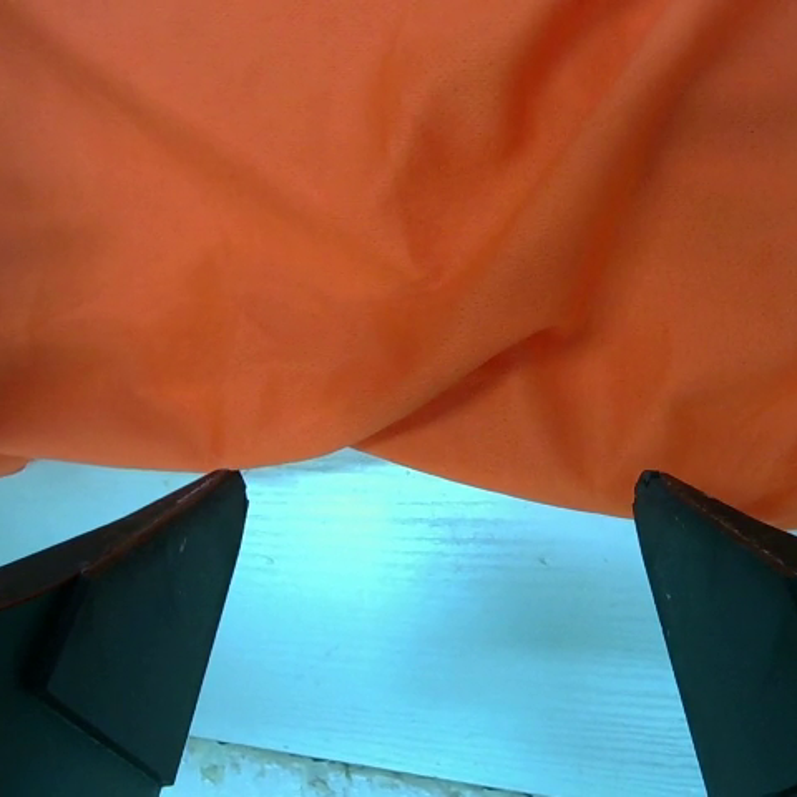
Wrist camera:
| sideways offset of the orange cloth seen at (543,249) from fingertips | right 2.9 centimeters |
